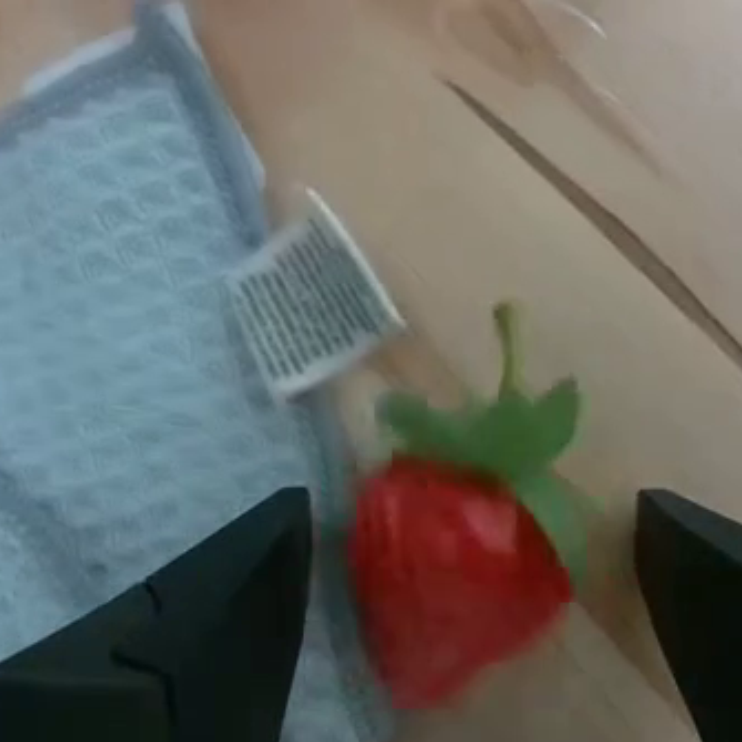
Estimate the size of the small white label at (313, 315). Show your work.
Physical span ≈ 2.4 cm
Opposite edges: (266, 245), (347, 367)
Apparent span = √((347 - 266)² + (367 - 245)²) = 146 px
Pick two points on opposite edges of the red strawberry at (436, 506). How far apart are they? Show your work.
Physical span ≈ 3.2 cm
Opposite edges: (356, 508), (576, 505)
Apparent span = √((576 - 356)² + (508 - 505)²) = 220 px
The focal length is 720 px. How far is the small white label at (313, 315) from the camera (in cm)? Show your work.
Distance = focal length · physical span / apparent span = 720 · 2.4 / 146 = 11.8 cm
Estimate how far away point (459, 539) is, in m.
0.089
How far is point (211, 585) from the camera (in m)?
0.071
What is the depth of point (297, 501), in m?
0.097
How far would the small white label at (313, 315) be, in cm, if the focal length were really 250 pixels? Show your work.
Distance = focal length · physical span / apparent span = 250 · 2.4 / 146 = 4.1 cm
